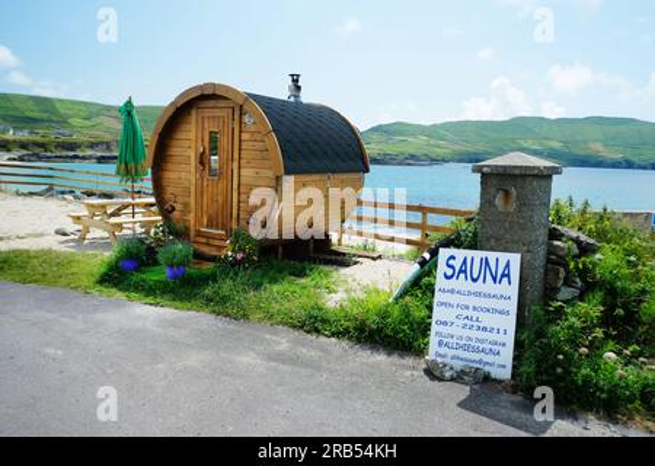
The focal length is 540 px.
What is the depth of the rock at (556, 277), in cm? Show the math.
Edges: (555, 264), (555, 289)
Real span ~ 27.8 cm
Span in the image = 289 - 264 = 25 px
Distance = focal length * real span / span in the image = 540 * 27.8 / 25 = 600.5 cm
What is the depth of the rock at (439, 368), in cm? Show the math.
Edges: (425, 365), (457, 376)
Real span ~ 36.2 cm
Span in the image = sqrt((457 - 425)**2 + (376 - 365)**2) = 34 px
Distance = focal length * real span / span in the image = 540 * 36.2 / 34 = 574.9 cm
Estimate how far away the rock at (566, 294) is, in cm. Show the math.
Edges: (556, 293), (580, 293)
Real span ~ 26.7 cm
Span in the image = 580 - 556 = 24 px
Distance = focal length * real span / span in the image = 540 * 26.7 / 24 = 600.8 cm
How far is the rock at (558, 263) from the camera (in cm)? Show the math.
Edges: (546, 258), (568, 265)
Real span ~ 26.9 cm
Span in the image = sqrt((568 - 546)**2 + (265 - 258)**2) = 23 px
Distance = focal length * real span / span in the image = 540 * 26.9 / 23 = 631.6 cm
